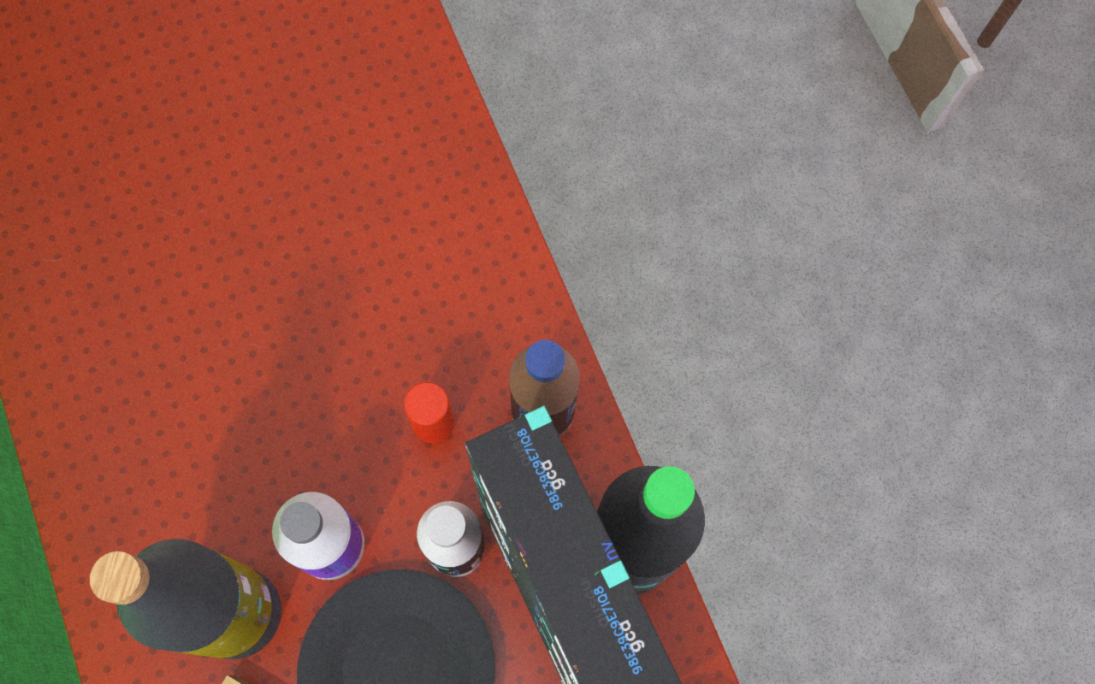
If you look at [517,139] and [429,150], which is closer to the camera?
[429,150]

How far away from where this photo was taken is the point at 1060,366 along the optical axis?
2.051 m

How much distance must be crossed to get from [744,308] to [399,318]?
3.692 ft

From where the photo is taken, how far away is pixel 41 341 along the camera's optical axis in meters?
1.050

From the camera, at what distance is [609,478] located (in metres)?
1.021

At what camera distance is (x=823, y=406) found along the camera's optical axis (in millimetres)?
2023

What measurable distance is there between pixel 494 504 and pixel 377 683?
314mm

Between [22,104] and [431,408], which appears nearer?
[431,408]

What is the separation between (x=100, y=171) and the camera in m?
1.101

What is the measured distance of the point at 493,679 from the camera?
0.951m

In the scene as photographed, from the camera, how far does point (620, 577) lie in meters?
0.717

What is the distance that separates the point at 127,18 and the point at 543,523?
73.5 centimetres

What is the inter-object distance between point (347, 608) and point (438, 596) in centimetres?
7.6

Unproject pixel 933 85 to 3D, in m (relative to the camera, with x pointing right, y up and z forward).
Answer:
(0.698, 0.463, 2.096)

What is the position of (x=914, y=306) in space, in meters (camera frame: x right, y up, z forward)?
(0.659, 0.064, 2.080)

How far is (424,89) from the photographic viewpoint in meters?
1.131

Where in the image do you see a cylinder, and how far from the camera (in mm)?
[429, 412], 960 mm
